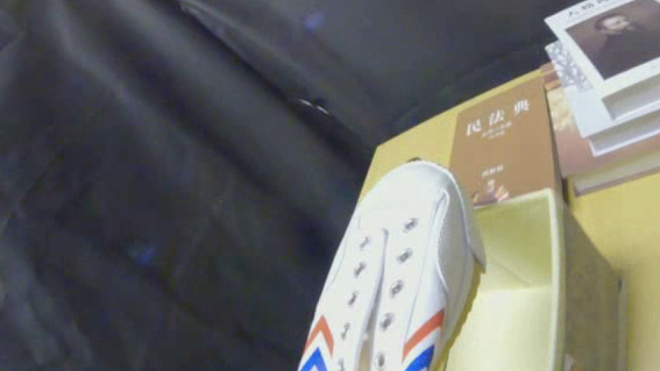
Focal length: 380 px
Out of the surface at (x=156, y=102) and the open storage box at (x=552, y=321), the one further from the camera is the surface at (x=156, y=102).
From where the picture was taken, the brown book at (x=503, y=142) is about 0.491 meters away.
Seen from the camera, the white shoe at (x=387, y=286) lies at a depth of 0.149 meters.
Checking the surface at (x=439, y=13) against the surface at (x=608, y=134), the one with less depth is the surface at (x=608, y=134).
